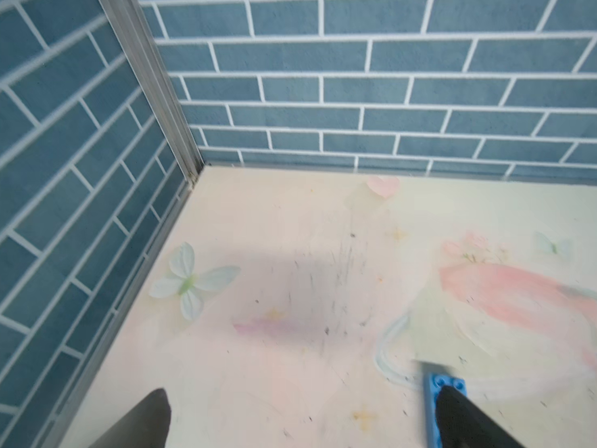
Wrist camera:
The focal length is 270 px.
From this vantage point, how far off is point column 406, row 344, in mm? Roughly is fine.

287

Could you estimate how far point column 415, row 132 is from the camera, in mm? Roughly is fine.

432

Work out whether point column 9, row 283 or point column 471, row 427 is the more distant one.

point column 9, row 283

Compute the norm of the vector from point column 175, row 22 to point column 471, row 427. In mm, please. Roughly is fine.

490

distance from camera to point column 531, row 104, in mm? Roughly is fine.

370

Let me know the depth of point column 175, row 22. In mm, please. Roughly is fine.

386

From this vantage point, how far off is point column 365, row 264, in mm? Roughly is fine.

352

